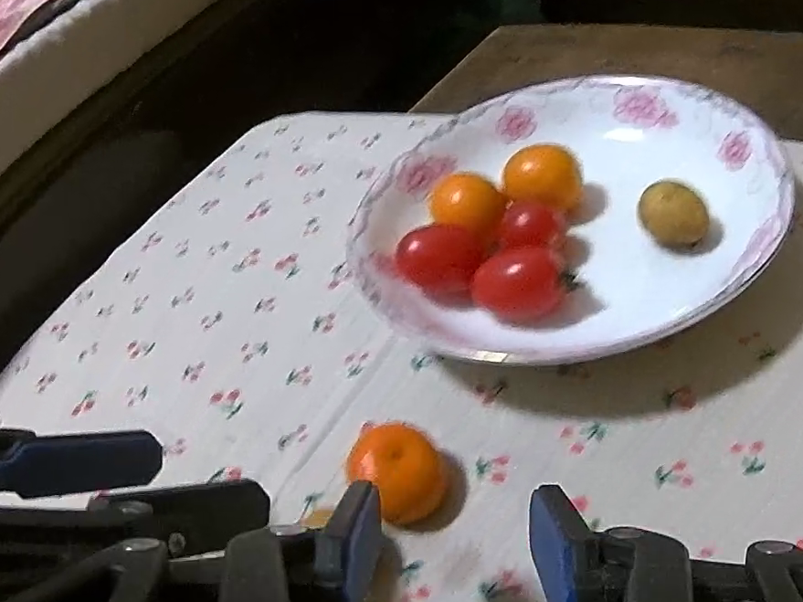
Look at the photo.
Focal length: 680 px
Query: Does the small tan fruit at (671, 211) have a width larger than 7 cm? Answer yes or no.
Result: No.
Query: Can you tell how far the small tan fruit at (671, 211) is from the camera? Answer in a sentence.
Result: The depth of the small tan fruit at (671, 211) is 25 cm.
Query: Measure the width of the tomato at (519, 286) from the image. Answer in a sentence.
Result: To fit around the tomato at (519, 286), the fingers should spread 4 cm.
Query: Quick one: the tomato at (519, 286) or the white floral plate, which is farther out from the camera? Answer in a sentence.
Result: Of the white floral plate and the tomato at (519, 286), the one with the larger depth is the white floral plate.
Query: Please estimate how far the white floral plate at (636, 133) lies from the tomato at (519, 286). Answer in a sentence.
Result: The distance separating the white floral plate at (636, 133) and the tomato at (519, 286) is roughly 12 cm.
